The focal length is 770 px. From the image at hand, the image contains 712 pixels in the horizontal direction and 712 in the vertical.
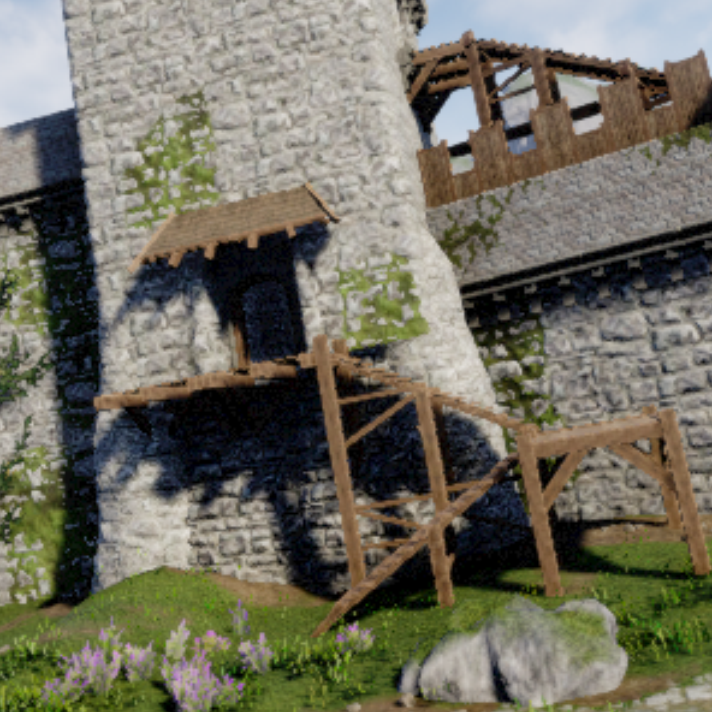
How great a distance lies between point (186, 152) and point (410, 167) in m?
6.68

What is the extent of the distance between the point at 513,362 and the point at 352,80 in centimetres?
941

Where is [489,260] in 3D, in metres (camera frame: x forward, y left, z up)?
(22.23, -3.99, 2.88)

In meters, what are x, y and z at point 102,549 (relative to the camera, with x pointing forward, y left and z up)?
(22.79, 6.99, -5.29)

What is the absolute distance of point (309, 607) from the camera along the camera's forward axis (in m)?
19.7

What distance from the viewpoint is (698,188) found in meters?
19.2

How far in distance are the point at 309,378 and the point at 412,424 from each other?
3338 millimetres

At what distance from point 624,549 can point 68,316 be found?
19.5 meters

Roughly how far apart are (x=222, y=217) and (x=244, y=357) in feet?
13.7

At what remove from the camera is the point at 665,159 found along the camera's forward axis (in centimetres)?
1961

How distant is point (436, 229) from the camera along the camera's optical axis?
75.8 ft

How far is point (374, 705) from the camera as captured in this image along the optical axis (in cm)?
1276

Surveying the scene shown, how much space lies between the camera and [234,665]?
52.8ft

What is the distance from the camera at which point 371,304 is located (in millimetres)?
21219

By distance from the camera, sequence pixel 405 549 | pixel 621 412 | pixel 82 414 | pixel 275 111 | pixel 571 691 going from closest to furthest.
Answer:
1. pixel 571 691
2. pixel 405 549
3. pixel 621 412
4. pixel 275 111
5. pixel 82 414

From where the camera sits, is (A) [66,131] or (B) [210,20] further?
(A) [66,131]

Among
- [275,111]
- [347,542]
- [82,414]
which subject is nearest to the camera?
[347,542]

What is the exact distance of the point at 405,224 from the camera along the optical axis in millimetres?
21097

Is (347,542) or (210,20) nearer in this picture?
(347,542)

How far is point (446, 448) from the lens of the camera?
2009 cm

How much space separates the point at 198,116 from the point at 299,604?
1405cm

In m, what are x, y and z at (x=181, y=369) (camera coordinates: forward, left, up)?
(22.74, 4.91, -0.26)

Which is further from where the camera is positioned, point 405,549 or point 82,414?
point 82,414
